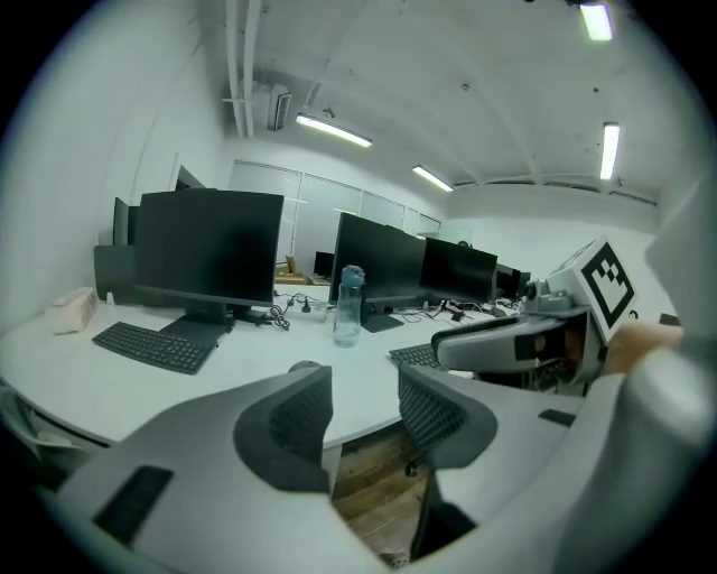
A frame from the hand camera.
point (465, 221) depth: 150.5 in.
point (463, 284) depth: 39.5 in.
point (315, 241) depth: 114.3 in.
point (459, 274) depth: 38.6 in.
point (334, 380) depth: 14.5 in.
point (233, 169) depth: 78.0 in.
